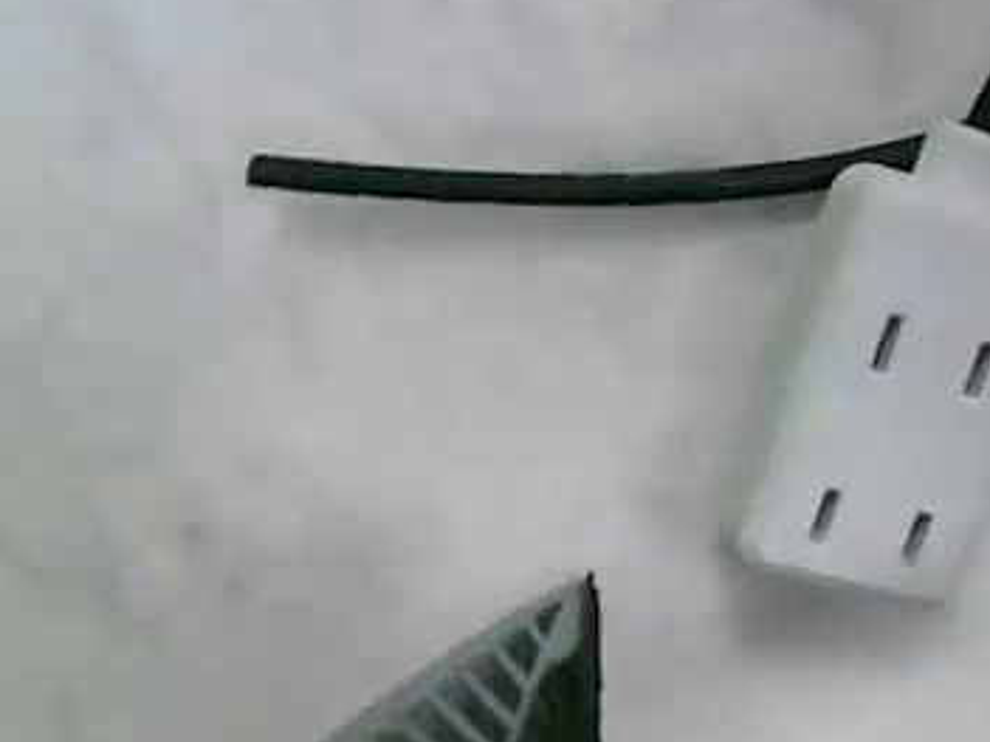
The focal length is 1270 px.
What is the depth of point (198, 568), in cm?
19.5
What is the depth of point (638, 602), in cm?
18.3
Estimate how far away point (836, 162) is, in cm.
16.7
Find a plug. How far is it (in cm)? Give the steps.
Position in the image: (929, 289)
Opposite edges: (840, 581), (978, 134)
Span in the image = sqrt((978 - 840)^2 + (581 - 134)^2) = 468 px
Real span: about 6.0 cm
Distance from the camera = focal length * real span / span in the image = 1270 * 6.0 / 468 = 16.3 cm
